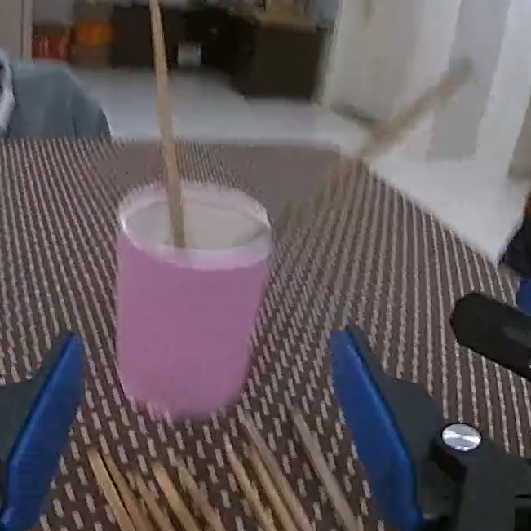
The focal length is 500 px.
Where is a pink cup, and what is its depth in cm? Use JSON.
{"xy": [185, 304], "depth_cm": 25.0}
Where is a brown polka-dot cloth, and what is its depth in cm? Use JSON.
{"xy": [8, 259], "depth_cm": 40.1}
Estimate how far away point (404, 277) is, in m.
0.46
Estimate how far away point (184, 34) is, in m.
4.46
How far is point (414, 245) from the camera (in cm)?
51.2
